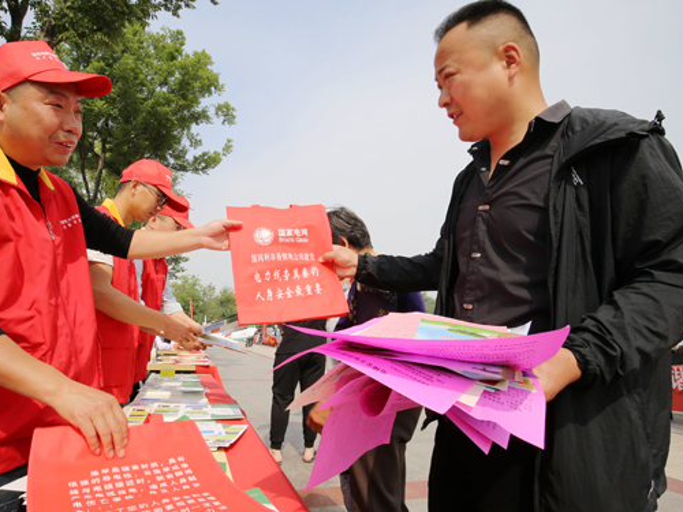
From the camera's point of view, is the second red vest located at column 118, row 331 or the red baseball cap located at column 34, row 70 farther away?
the second red vest
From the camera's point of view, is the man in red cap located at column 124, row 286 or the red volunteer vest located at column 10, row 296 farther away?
the man in red cap
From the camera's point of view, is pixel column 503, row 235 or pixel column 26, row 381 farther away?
pixel column 503, row 235
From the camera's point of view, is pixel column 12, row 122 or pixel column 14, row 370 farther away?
pixel column 12, row 122
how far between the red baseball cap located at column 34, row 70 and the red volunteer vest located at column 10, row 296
0.45 m
